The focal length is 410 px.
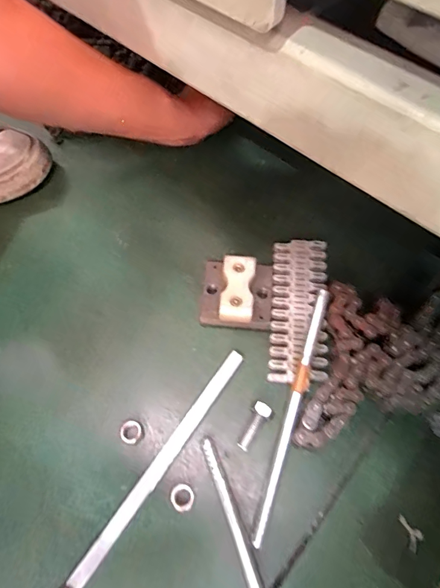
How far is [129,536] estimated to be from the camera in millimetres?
316

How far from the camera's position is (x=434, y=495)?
327 mm

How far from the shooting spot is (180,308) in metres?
0.405

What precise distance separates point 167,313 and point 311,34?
25.8 cm

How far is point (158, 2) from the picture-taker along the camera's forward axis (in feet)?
1.027

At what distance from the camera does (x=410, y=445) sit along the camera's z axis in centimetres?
34.5

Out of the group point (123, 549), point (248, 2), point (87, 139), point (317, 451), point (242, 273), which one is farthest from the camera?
point (87, 139)

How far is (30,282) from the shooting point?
1.371 ft

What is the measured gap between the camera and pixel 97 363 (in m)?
0.382

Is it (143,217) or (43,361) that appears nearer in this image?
(43,361)

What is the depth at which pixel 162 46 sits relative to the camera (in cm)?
34.1

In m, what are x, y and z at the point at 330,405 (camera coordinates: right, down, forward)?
(0.089, 0.090, 0.331)

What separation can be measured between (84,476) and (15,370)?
0.117 metres

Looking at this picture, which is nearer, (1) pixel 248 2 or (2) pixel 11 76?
(1) pixel 248 2

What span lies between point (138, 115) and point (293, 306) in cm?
24.6

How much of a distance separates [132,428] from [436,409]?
0.265 m

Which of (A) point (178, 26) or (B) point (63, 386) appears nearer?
(A) point (178, 26)

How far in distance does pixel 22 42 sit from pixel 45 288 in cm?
21.5

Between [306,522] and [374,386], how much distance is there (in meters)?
0.121

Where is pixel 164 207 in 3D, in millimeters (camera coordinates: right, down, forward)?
(-62, -97, 460)

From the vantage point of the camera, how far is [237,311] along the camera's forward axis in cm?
37.5

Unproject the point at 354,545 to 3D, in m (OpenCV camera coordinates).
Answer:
(0.104, 0.194, 0.316)

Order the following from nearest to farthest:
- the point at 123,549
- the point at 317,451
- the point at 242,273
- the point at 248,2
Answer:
the point at 248,2
the point at 123,549
the point at 317,451
the point at 242,273
